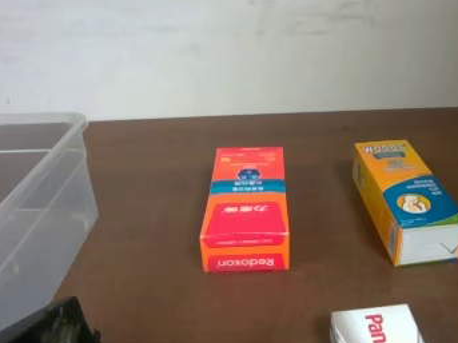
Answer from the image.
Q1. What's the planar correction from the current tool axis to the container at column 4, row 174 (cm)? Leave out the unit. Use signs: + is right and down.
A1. -26.6, +10.3

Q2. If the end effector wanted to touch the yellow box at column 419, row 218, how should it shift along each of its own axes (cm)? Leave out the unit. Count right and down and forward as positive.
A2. +9.8, +11.0, +21.9

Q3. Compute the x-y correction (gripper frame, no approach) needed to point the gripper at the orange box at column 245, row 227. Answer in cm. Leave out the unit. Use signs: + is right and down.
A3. -3.8, +11.5

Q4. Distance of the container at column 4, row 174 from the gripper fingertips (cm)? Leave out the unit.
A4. 40.0

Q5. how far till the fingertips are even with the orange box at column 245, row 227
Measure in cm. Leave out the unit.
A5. 21.3

